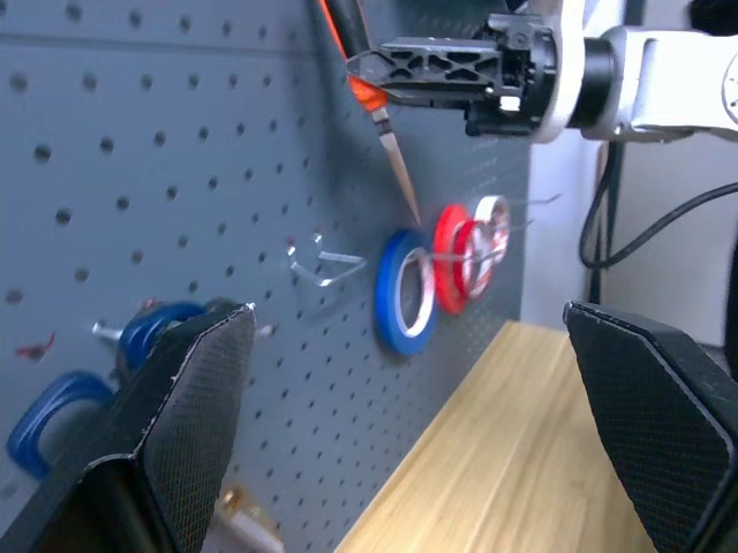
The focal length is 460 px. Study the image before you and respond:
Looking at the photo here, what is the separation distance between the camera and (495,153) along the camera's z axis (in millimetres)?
552

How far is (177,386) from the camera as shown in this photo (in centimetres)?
6.7

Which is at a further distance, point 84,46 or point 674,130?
point 674,130

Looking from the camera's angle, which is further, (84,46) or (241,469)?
(241,469)

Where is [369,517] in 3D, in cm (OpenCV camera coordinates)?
(0.1, 21.9, 41.1)

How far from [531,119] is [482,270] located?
269 mm

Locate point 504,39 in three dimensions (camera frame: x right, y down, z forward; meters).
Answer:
(0.066, -0.117, 0.218)

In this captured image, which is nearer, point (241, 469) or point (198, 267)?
point (198, 267)

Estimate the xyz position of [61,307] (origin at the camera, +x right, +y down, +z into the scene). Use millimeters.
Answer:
(-123, 11, 180)

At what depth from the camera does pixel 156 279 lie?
0.212 meters

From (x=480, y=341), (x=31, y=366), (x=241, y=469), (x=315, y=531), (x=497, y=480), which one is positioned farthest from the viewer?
(x=480, y=341)

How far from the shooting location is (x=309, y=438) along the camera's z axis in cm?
32.9

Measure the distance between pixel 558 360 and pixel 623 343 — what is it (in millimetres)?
595

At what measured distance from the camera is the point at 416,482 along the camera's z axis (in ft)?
1.462

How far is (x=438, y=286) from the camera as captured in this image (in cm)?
44.8

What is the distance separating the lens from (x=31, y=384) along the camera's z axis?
172 mm

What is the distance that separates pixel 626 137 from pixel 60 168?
0.267 meters

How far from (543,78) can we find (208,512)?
9.03 inches

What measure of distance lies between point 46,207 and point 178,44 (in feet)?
0.301

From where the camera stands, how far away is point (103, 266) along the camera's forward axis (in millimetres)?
191

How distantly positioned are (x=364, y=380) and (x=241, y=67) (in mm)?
253

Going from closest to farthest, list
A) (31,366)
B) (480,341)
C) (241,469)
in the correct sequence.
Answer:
(31,366)
(241,469)
(480,341)

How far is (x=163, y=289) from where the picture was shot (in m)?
0.215
